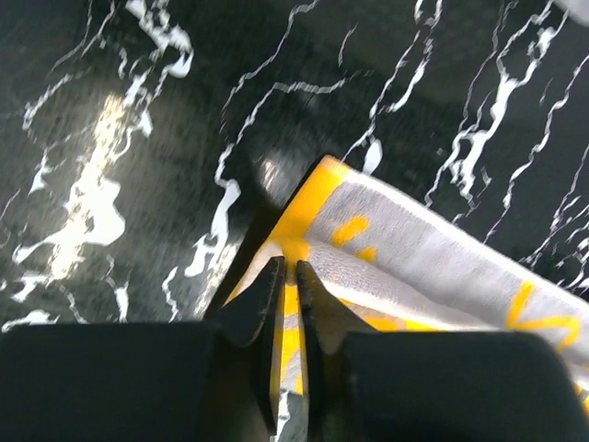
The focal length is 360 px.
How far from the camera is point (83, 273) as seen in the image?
166 millimetres

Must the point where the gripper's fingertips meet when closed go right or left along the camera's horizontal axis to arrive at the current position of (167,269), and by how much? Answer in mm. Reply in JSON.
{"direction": "left", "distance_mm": 61}

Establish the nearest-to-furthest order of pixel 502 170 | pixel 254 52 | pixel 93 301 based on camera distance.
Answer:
1. pixel 254 52
2. pixel 93 301
3. pixel 502 170

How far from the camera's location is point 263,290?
0.356 ft

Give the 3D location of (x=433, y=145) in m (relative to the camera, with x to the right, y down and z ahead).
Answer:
(0.072, -0.041, 0.186)

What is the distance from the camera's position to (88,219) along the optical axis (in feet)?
0.52

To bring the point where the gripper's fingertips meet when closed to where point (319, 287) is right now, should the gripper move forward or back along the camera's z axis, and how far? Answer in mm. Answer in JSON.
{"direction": "back", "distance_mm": 36}

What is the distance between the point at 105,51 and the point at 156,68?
19mm

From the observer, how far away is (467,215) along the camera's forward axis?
0.21m

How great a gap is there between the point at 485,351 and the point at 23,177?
176mm

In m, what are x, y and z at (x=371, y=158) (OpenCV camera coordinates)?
(0.038, -0.033, 0.180)

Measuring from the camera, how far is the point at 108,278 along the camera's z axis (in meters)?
0.17

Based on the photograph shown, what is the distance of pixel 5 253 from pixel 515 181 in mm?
262

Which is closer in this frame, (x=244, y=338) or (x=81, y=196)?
(x=244, y=338)

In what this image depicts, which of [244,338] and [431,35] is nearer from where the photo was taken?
[244,338]

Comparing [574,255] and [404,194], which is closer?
[404,194]

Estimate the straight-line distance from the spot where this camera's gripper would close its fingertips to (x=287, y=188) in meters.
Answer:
0.04

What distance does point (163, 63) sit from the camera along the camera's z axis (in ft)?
0.47

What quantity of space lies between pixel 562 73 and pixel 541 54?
0.02 metres

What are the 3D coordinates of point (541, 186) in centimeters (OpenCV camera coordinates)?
(14.6, -2.3, 21.1)

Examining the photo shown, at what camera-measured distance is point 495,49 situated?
6.91 inches

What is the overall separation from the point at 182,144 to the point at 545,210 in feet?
0.70

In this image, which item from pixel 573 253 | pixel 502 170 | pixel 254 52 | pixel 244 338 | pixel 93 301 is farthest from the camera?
pixel 573 253

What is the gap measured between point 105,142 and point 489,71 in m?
0.18

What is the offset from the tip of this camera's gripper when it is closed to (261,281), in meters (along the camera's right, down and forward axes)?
(-0.009, -0.001, -0.033)

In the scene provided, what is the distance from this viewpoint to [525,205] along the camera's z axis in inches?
8.39

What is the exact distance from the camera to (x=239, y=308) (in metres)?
0.09
